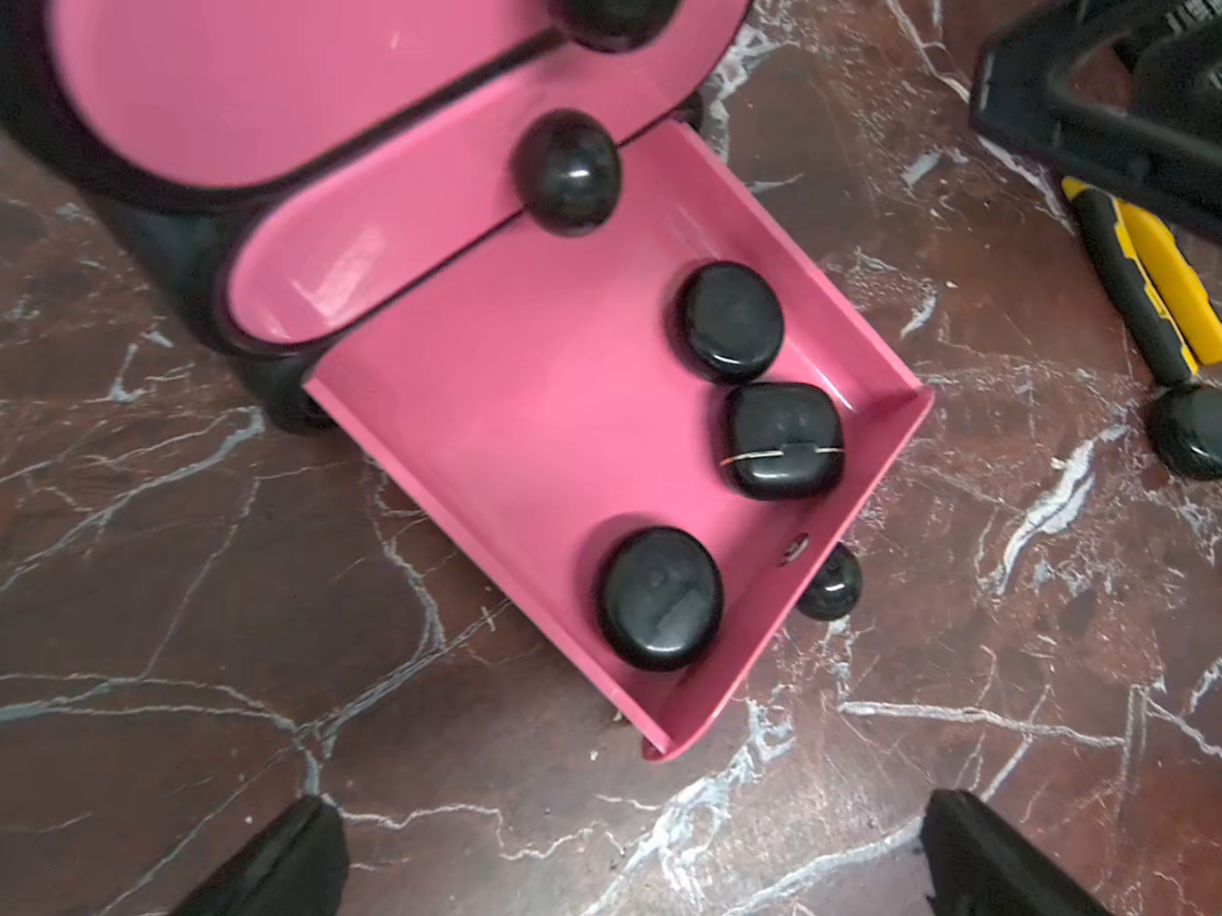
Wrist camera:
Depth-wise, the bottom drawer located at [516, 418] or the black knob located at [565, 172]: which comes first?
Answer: The black knob
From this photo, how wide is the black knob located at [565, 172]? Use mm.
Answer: Approximately 28 mm
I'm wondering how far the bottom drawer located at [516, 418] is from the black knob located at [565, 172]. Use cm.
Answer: Approximately 9.9 cm
